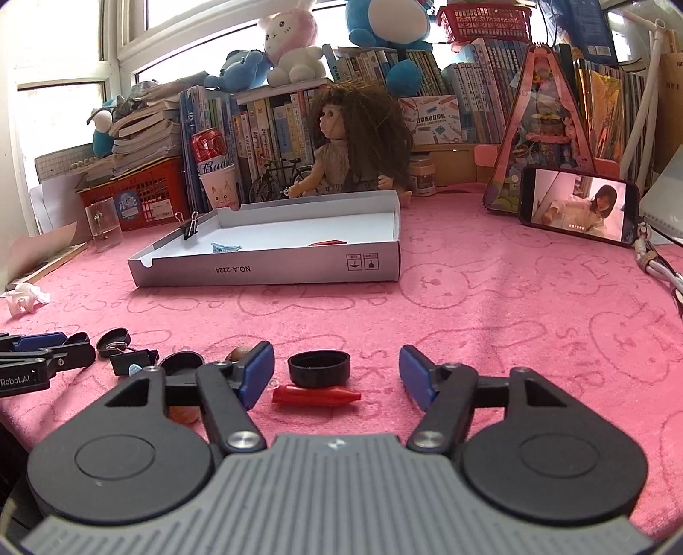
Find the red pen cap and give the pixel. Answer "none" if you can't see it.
<316, 395>
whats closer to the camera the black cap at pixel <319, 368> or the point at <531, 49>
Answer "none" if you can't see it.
the black cap at pixel <319, 368>
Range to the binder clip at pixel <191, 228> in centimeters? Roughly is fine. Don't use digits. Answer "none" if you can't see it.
forty-four centimetres
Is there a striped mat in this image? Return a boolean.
false
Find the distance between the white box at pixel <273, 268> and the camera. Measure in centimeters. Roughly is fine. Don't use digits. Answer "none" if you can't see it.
twenty-eight centimetres
